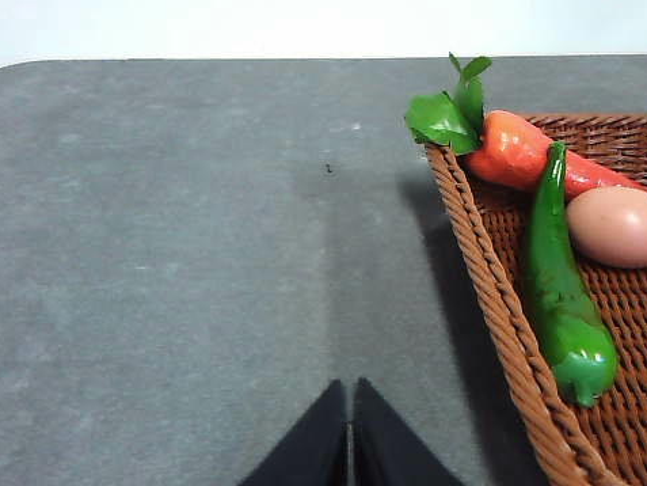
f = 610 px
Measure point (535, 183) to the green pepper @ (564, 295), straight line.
11 cm

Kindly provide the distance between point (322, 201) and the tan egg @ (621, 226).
20 cm

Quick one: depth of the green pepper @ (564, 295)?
28 cm

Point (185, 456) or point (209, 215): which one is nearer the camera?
point (185, 456)

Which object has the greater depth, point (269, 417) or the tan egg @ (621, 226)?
the tan egg @ (621, 226)

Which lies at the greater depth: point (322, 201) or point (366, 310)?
point (322, 201)

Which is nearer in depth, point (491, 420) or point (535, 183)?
point (491, 420)

